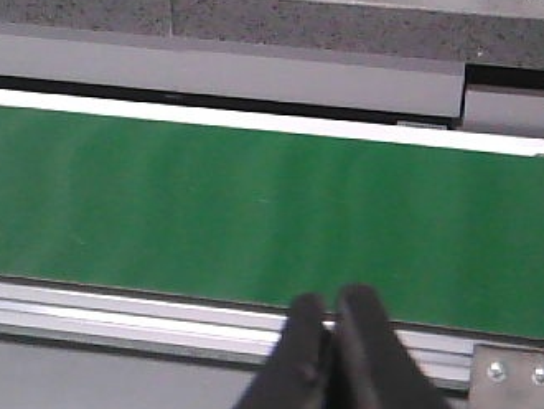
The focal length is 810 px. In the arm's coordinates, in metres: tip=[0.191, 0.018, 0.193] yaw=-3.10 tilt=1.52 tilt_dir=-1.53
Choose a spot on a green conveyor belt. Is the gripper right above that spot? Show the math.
Green conveyor belt: at (218, 202)
Spot straight below the gripper: below the image
Offset right in the image ≈ -0.049 m
Offset up in the image ≈ 0.238 m
Image right, in the arm's axes = (cos(yaw), sin(yaw)) = (cos(-3.10), sin(-3.10)) = (-0.999, -0.042)
Image up, in the arm's axes = (-sin(yaw), cos(yaw)) = (0.042, -0.999)
Move = offset right × image right + offset up × image up = -0.049 × (-0.999, -0.042) + 0.238 × (0.042, -0.999) = (0.059, -0.236) m
New position = tip + move = (0.191, 0.018) + (0.059, -0.236) = (0.250, -0.218) m
Length of the move = √(0.059² + (-0.236)²) = 0.243 m
Lined up (within 0.02 m)? 0.243 ≥ 0.02, so no
